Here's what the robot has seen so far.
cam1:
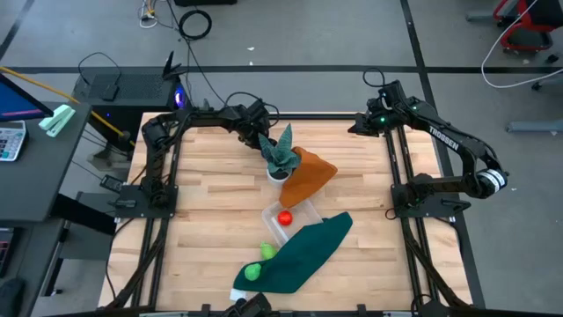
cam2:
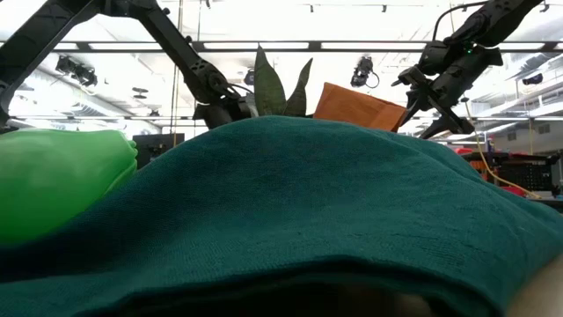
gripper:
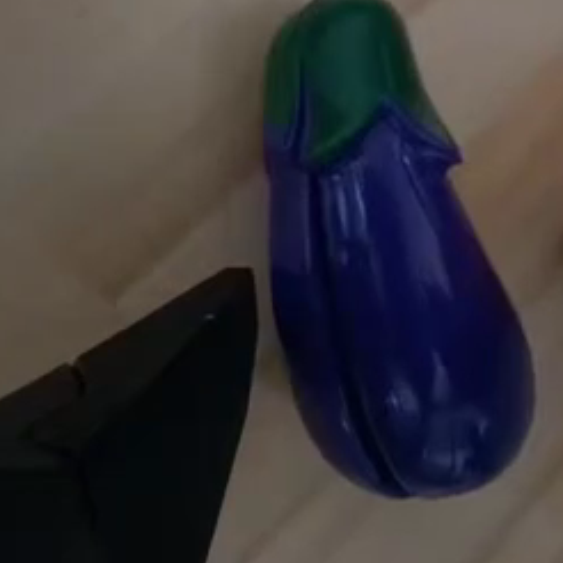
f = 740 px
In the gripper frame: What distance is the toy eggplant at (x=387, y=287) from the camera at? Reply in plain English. About 0.093 metres from the camera.
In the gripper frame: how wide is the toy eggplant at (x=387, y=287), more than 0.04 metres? No
